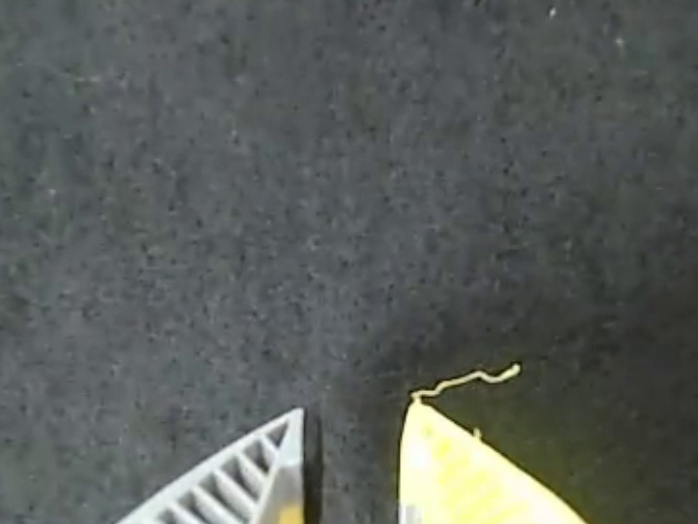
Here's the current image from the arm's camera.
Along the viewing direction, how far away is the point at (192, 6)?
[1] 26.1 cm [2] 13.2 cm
[2] 13.2 cm
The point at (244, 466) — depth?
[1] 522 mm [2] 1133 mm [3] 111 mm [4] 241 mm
[3] 111 mm
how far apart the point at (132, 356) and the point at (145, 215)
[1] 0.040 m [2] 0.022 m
[2] 0.022 m
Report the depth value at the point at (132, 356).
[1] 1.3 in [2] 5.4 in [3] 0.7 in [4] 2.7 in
[2] 5.4 in
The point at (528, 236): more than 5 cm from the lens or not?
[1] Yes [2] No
[1] Yes
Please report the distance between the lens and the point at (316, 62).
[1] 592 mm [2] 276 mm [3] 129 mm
[3] 129 mm
